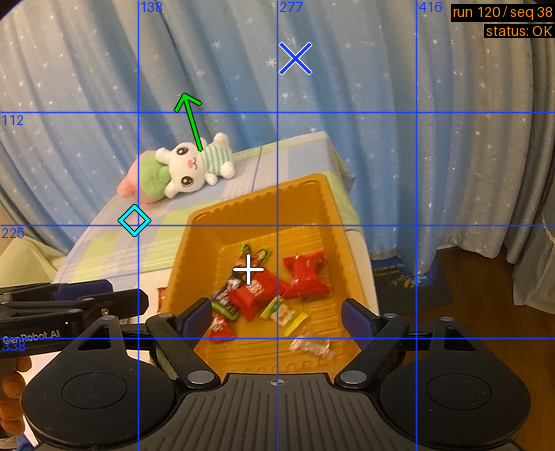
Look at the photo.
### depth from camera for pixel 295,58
546 mm

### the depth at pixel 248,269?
336 mm

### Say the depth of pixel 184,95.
632 mm

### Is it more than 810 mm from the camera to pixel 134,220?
no

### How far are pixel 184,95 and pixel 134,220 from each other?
380 mm

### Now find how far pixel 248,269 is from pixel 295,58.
549 mm

